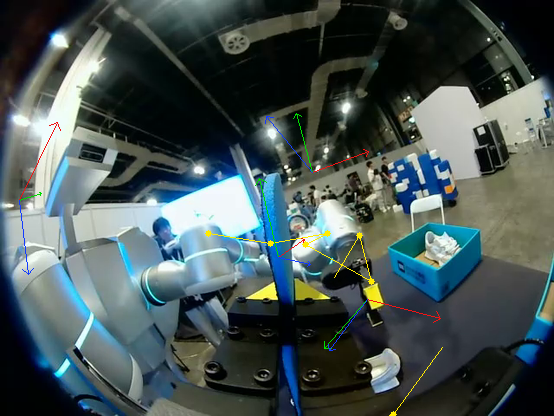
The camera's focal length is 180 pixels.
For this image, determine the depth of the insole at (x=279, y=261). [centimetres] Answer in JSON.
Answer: {"result_cm": 8.0}
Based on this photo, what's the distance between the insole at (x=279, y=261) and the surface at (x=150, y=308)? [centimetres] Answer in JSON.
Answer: {"result_cm": 56.4}
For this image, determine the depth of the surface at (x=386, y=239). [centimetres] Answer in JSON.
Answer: {"result_cm": 309.5}
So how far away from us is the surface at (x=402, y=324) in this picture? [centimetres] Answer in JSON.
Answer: {"result_cm": 43.7}
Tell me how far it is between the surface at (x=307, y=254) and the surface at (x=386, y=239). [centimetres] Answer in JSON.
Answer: {"result_cm": 323.5}
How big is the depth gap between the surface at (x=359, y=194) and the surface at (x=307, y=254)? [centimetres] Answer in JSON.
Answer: {"result_cm": 553.8}
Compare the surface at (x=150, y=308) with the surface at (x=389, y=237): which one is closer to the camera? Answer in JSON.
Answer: {"result": "surface at (x=150, y=308)"}
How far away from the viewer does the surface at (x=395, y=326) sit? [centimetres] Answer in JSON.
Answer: {"result_cm": 44.9}
